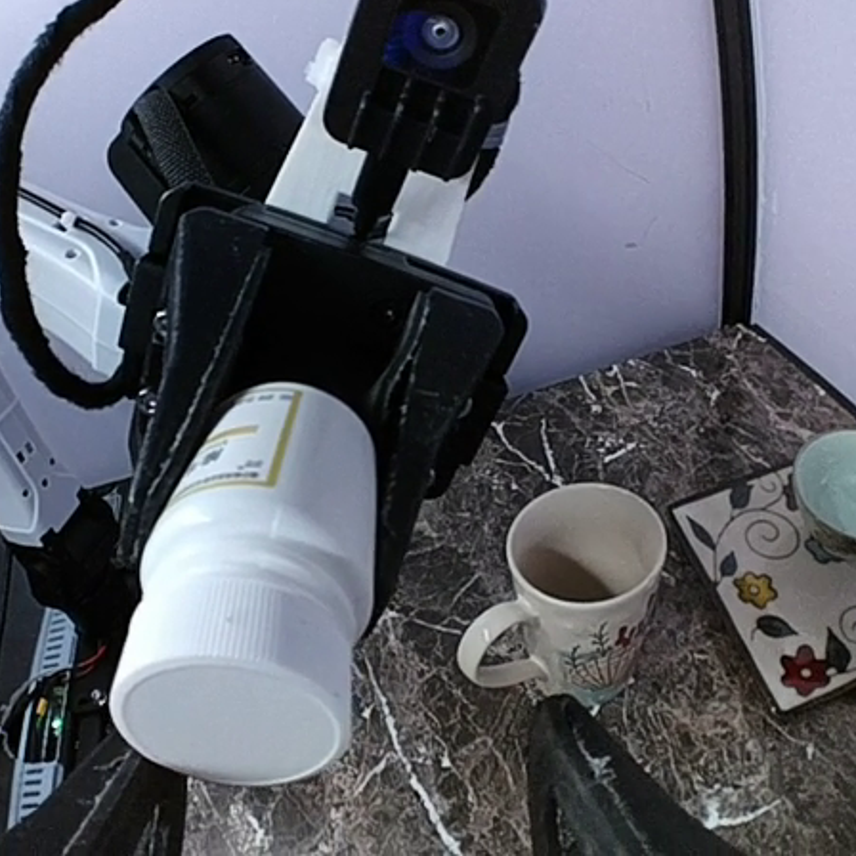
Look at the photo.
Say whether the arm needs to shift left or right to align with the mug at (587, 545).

right

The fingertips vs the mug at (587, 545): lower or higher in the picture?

lower

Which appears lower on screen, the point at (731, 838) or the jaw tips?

the point at (731, 838)

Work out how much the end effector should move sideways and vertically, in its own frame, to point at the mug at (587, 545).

5.7 inches to the right and 6.4 inches down

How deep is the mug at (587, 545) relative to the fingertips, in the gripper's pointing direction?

9.7 inches

